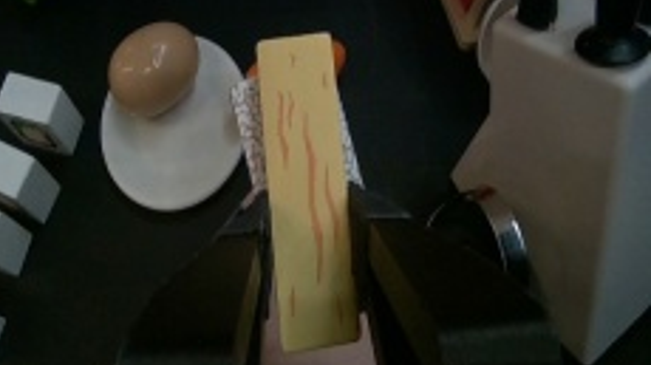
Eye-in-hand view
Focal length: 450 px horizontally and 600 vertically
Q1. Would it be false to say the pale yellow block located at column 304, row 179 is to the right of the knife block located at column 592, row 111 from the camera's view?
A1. yes

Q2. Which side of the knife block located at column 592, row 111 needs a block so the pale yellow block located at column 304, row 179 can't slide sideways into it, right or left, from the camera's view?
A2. left

